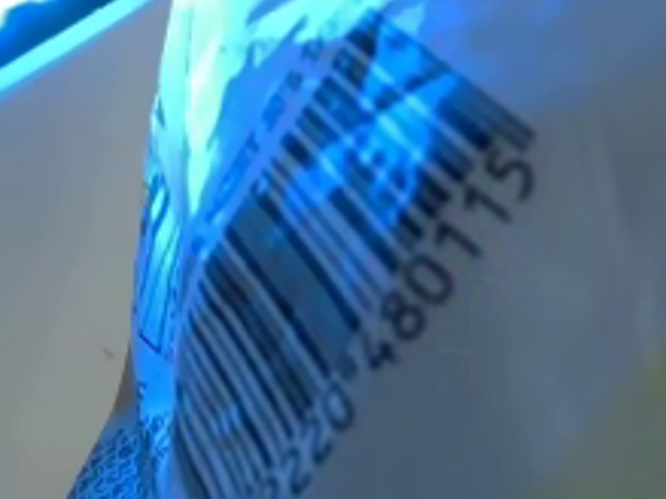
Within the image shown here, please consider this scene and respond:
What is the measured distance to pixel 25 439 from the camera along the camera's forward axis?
288 mm

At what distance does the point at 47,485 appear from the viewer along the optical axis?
0.303 meters

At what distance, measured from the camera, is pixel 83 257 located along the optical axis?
0.817 ft

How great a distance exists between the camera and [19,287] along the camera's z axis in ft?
0.838

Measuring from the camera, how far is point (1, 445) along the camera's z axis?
29.1 centimetres

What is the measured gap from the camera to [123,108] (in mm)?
223

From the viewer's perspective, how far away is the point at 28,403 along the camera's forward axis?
27.9 cm
